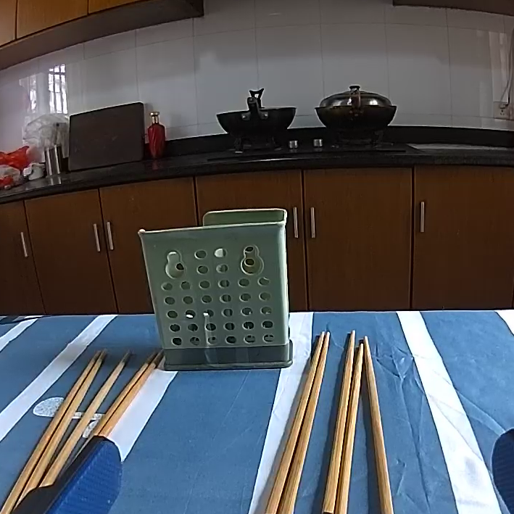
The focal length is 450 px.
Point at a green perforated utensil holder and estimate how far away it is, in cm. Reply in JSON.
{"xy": [218, 278], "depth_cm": 39.2}
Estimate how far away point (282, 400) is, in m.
0.38
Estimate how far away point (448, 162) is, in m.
1.42
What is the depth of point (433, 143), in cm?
190.6
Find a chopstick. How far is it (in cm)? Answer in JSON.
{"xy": [371, 382], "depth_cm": 39.0}
